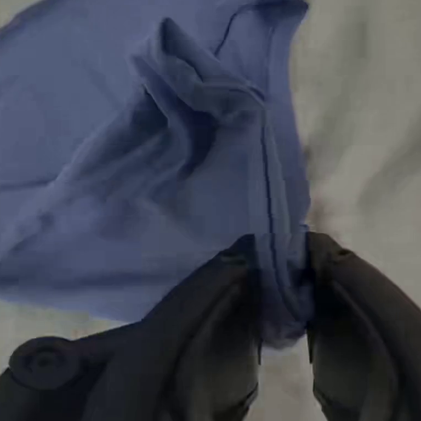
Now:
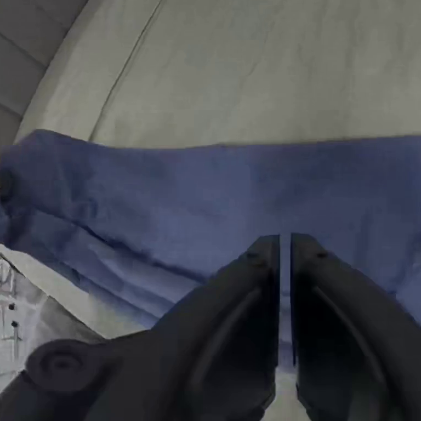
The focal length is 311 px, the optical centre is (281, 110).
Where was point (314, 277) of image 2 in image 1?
on the gripper
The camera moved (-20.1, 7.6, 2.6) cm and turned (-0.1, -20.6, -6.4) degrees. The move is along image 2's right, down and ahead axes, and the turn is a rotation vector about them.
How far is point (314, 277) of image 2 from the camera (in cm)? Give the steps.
Match in image 1: it moves with the camera, so can't triangulate
Depth by eye ≈ 7.7 cm
